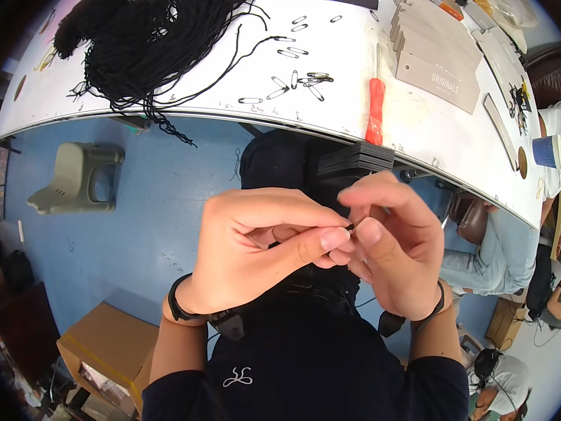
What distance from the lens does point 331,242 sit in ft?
0.392

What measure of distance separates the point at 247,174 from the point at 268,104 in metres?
0.357

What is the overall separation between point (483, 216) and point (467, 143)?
64.2 cm

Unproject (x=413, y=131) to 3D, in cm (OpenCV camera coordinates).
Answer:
(12.4, -7.6, 16.5)

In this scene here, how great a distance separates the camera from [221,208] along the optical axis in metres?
0.115

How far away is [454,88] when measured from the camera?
151 millimetres

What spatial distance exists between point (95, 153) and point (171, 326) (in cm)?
84.4

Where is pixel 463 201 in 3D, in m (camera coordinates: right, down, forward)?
(0.645, -0.039, 0.559)

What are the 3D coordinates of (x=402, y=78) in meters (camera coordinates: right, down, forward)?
(0.116, -0.129, 0.155)

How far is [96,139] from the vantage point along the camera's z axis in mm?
757

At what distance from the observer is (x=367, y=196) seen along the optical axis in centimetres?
11.2

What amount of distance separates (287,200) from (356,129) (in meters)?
0.096

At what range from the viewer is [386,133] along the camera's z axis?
0.538 feet

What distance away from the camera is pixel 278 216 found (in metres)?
0.118

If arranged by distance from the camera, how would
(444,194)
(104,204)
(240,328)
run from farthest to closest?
(444,194) → (104,204) → (240,328)

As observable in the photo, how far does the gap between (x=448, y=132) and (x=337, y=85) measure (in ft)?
0.440

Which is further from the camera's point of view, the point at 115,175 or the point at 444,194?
the point at 444,194

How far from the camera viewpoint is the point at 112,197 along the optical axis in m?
0.790

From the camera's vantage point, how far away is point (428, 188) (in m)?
0.934

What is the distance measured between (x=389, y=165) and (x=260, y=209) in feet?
0.365

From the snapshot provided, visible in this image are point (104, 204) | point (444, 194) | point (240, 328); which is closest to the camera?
point (240, 328)
